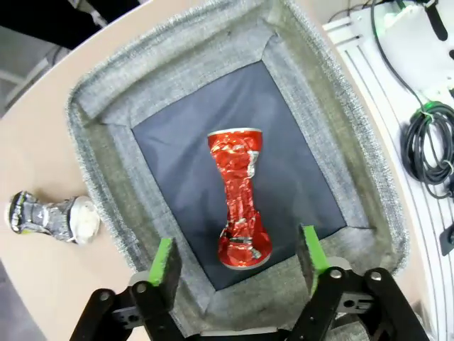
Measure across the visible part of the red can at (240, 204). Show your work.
True size ≈ 12.0 cm
Edges: (234, 129), (246, 268)
Size in the image = √((246 - 234)² + (268 - 129)²) = 140 px
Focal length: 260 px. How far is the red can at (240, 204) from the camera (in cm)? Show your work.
Distance = focal length · true size / size in the image = 260 · 12.0 / 140 = 22.3 cm
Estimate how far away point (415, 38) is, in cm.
27.9
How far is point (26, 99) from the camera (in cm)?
28.4
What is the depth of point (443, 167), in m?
0.361
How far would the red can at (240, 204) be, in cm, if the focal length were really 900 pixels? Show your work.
Distance = focal length · true size / size in the image = 900 · 12.0 / 140 = 77.1 cm
